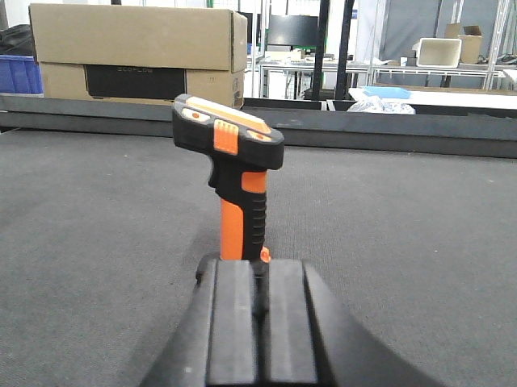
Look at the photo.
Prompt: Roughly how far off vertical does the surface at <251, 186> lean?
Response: ~3°.

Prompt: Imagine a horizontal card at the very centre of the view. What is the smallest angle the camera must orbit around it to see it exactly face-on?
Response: ~68°.

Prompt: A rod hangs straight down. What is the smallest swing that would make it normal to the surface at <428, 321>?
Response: ~0°.

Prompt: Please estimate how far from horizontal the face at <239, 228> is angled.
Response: ~89°.

